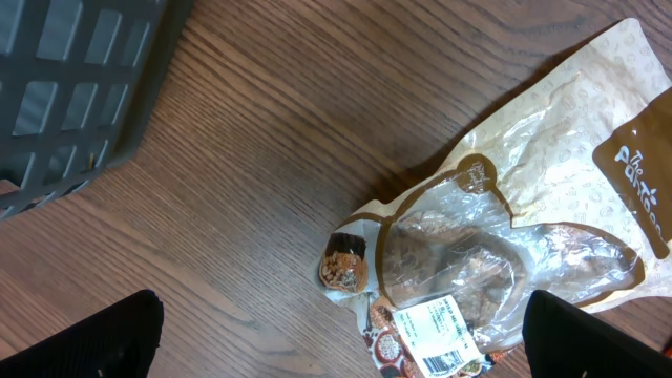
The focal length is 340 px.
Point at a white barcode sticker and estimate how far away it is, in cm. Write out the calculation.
Position in the image: (437, 337)
Endpoints: (410, 349), (465, 323)
Apparent span = sqrt((465 - 410)**2 + (349 - 323)**2) = 61 px
True span ~ 3.8 cm
Depth = focal length * true span / apparent span = 340 * 3.8 / 61 = 21.2 cm
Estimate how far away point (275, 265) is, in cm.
25.4
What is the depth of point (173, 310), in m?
0.282
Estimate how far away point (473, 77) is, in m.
0.201
